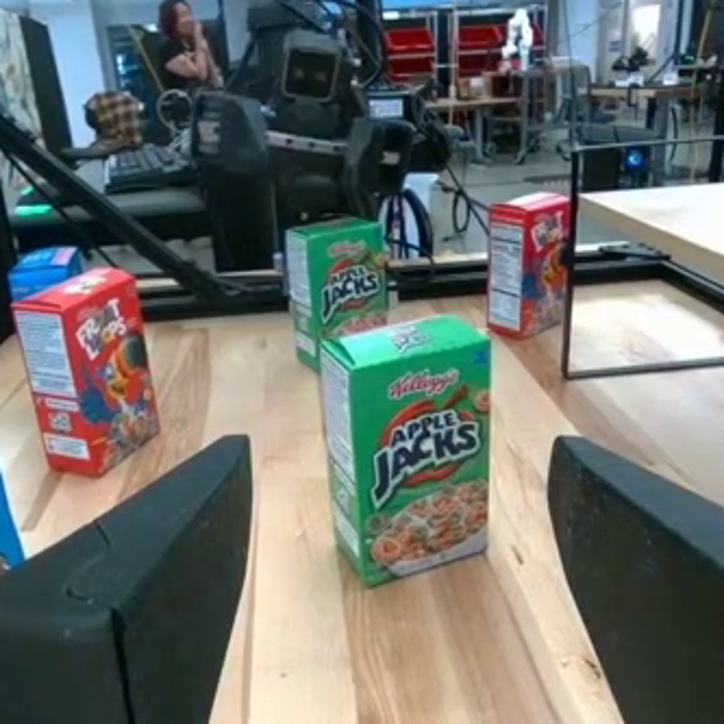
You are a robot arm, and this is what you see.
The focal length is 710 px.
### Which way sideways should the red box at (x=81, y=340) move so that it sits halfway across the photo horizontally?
right

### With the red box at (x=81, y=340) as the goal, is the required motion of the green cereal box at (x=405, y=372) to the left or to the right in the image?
left

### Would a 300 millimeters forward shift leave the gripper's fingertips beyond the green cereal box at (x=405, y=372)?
yes

